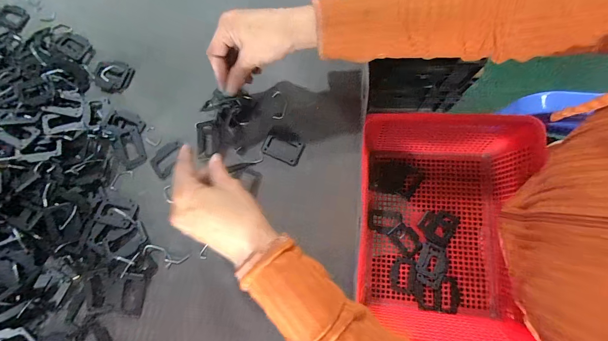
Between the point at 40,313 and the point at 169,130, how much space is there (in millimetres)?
289

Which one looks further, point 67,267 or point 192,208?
point 67,267

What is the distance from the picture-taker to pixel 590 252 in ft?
0.62

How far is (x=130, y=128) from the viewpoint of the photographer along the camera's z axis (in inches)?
15.59

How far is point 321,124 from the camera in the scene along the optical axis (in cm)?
37.3

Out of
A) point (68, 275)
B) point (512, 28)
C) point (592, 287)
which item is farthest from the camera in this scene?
point (68, 275)

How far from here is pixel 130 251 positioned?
35.5 cm

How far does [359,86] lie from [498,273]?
35.1cm

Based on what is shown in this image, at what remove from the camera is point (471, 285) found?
1.417 ft

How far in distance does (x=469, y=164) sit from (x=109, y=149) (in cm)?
55.7

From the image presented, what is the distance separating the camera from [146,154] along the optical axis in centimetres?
39.0

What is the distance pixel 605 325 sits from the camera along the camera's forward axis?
16.8 centimetres

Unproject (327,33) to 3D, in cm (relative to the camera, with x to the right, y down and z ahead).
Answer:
(2.4, -14.0, 28.9)

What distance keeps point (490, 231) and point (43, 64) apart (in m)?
0.71

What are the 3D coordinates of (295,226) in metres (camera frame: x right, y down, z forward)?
(-0.011, 0.072, 0.359)

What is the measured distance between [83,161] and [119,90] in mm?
115

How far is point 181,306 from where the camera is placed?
34.6 centimetres

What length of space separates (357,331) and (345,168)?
19.1cm

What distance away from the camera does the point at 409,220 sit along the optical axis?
462mm

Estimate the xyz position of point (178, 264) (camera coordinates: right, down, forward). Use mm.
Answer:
(-159, 118, 353)

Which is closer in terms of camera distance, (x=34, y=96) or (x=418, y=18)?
(x=418, y=18)

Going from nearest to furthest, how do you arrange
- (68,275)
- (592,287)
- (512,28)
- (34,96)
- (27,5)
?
(592,287) → (512,28) → (68,275) → (34,96) → (27,5)

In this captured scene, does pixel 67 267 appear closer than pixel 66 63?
Yes
